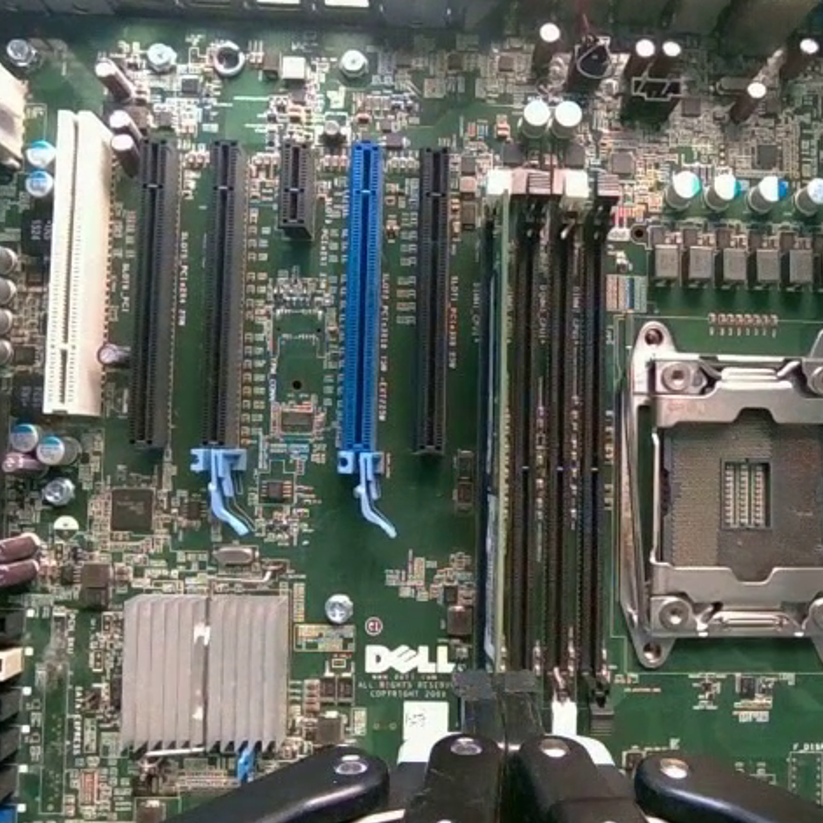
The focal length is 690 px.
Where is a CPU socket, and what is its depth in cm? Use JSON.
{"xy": [746, 490], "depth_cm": 20.8}
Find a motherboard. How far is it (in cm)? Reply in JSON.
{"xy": [563, 350], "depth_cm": 20.8}
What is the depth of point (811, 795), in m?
0.207
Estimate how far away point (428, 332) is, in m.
0.204
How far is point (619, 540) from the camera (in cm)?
20.6
